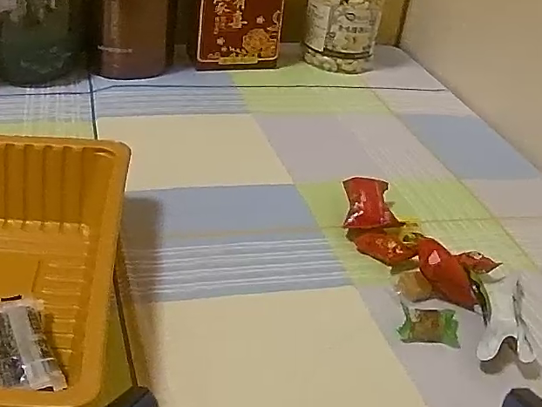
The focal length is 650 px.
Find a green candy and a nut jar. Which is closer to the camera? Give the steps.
Green candy: pixel (428, 328), depth ≈ 45.1 cm
Nut jar: pixel (345, 14), depth ≈ 79.4 cm
Depths: 45.1 < 79.4
Answer: green candy
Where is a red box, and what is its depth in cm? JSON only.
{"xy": [241, 5], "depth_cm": 74.3}
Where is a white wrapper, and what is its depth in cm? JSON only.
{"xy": [504, 328], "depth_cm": 44.0}
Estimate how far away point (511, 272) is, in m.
0.539
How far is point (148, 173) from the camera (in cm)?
57.6
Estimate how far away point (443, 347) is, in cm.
45.3
